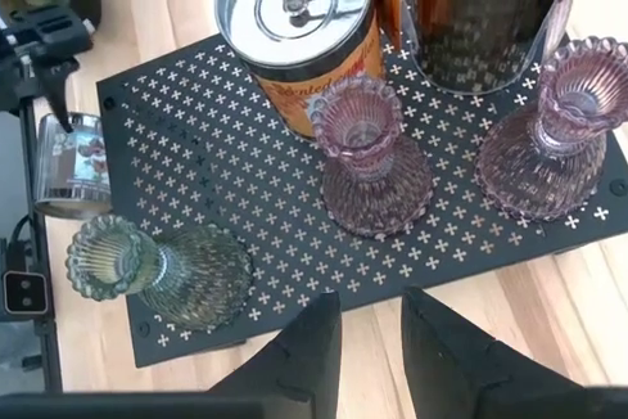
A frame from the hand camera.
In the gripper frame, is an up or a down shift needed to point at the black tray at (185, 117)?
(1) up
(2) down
1
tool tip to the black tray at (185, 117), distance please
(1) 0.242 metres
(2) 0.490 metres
1
